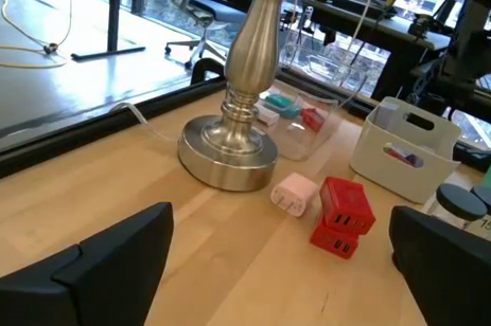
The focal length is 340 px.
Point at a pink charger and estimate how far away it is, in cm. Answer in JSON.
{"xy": [293, 193], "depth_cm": 39.3}
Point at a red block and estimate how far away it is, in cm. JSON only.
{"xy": [347, 212], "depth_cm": 34.3}
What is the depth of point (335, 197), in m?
0.358
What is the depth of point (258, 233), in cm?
36.2
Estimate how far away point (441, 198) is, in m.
0.340
